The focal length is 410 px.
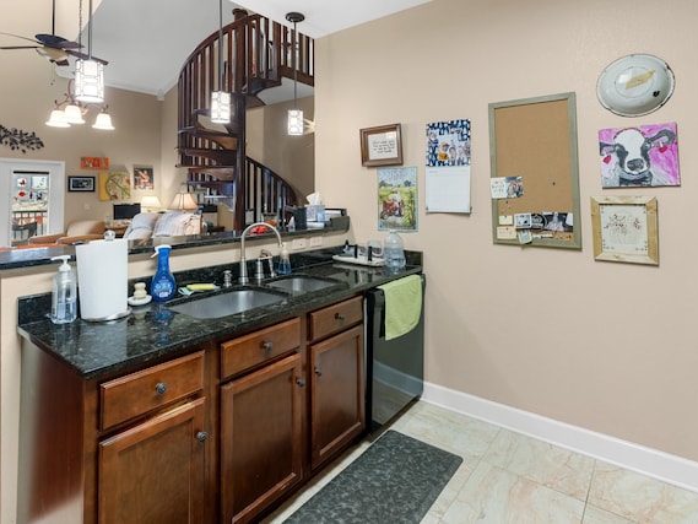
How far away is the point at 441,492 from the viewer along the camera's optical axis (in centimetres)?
186

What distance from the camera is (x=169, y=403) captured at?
1.29 meters

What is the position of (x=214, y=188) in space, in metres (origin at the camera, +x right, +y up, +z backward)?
(-1.96, 1.07, -6.00)

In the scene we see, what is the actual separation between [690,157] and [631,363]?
98 cm

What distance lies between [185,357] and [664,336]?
2.08m

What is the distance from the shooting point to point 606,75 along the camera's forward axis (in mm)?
1948

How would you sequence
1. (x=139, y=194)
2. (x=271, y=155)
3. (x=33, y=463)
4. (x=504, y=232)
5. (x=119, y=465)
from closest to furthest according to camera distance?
(x=119, y=465) < (x=33, y=463) < (x=504, y=232) < (x=271, y=155) < (x=139, y=194)

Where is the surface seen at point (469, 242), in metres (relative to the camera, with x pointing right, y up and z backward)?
(0.71, 0.12, -2.45)

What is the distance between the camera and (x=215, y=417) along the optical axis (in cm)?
143

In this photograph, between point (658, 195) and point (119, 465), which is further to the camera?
point (658, 195)

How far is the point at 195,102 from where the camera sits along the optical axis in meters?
5.31

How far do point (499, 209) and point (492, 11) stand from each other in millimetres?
1077

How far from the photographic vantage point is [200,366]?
1375 mm

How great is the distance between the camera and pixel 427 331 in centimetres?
267

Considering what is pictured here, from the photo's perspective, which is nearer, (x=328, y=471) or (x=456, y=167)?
(x=328, y=471)

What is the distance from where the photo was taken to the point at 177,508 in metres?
1.32

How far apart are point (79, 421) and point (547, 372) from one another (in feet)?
7.02

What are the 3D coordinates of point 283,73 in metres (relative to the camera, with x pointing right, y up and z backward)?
(-0.71, 2.06, -4.51)

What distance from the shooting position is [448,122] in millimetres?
2444

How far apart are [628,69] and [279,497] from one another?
2.44 m

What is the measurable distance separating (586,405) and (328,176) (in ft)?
7.04

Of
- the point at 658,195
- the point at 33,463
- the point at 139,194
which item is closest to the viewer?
the point at 33,463

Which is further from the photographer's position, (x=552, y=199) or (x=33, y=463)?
(x=552, y=199)
